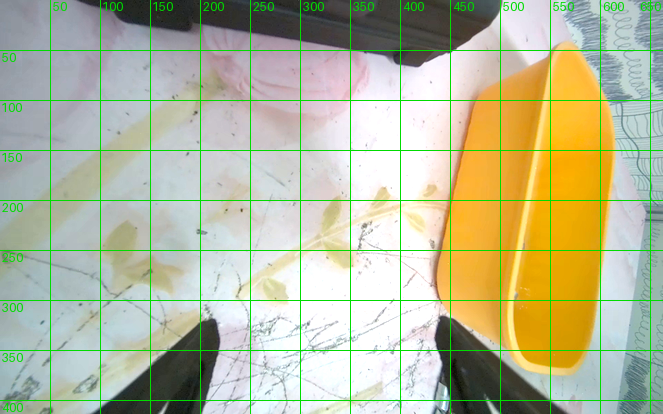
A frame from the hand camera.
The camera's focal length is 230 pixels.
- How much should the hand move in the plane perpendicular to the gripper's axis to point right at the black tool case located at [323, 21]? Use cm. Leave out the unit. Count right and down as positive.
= (-0.2, -11.2)
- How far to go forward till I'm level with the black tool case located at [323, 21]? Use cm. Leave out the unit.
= 8.6
